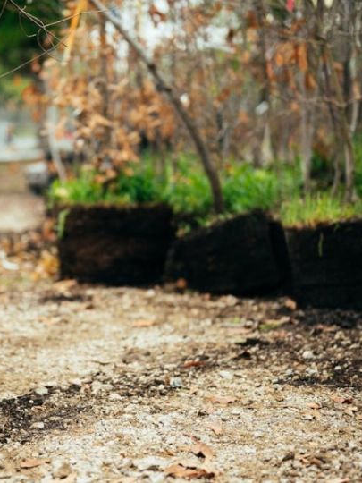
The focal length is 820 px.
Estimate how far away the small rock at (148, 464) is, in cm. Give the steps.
Endpoints: (131, 463), (168, 463)
Real span ≈ 10.5 cm
Span in pixels = 168 − 131 = 37 px
Distance = focal length × real span / span in pixels = 820 × 10.5 / 37 = 232.7 cm
